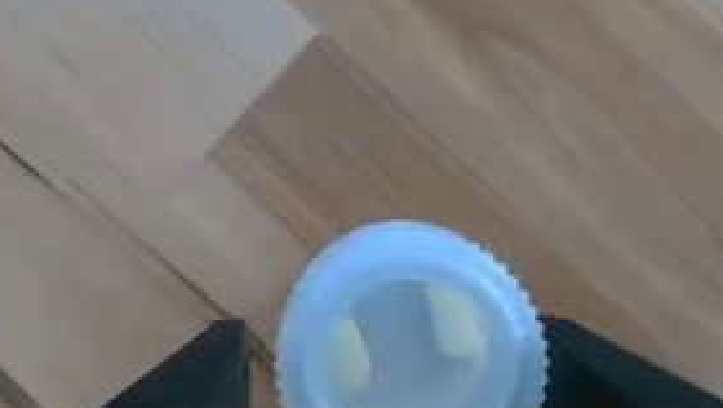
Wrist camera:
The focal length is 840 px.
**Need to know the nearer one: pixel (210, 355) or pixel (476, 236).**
pixel (210, 355)

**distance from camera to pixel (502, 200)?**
15.9 centimeters

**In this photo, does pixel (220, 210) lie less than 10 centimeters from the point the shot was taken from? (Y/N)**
N

